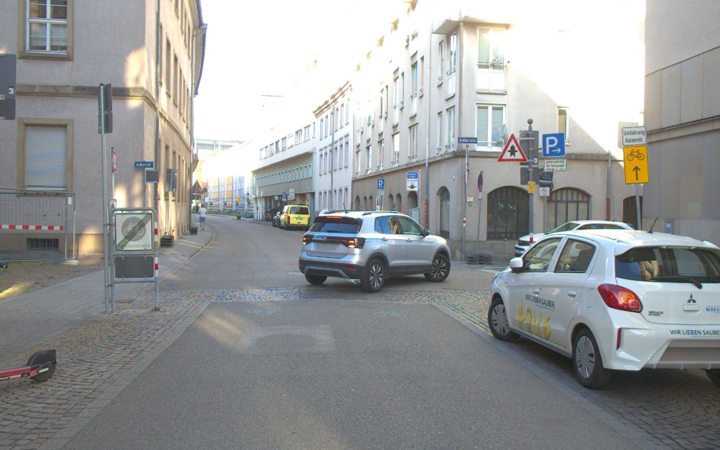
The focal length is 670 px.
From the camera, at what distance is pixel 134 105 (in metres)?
21.8

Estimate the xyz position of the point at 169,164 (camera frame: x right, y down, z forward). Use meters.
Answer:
(-8.27, -2.52, 28.80)

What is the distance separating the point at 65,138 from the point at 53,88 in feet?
5.02

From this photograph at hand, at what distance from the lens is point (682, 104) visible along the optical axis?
35.9ft

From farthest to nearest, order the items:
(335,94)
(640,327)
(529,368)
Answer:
(335,94) > (529,368) > (640,327)

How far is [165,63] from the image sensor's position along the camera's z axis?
26.5 m

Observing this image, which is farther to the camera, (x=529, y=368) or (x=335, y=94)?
(x=335, y=94)

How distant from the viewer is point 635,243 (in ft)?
20.9

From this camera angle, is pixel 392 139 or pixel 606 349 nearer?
pixel 606 349

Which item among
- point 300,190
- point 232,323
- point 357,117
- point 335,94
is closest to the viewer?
point 232,323

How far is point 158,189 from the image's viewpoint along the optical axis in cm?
2435

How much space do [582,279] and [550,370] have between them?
98 centimetres

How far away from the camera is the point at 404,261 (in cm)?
1418

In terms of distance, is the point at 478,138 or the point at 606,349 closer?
the point at 606,349

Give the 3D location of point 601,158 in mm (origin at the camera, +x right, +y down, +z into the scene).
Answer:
(8630, -2257, 23886)

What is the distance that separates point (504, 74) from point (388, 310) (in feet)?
49.3

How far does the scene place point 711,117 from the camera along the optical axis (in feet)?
32.9

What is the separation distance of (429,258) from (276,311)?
5.30 meters

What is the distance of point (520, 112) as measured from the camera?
77.6ft

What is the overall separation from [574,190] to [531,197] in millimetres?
1619

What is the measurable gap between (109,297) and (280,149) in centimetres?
6438

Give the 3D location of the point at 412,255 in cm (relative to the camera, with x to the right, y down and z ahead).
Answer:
(113, 63, 1448)

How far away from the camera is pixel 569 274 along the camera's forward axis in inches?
278
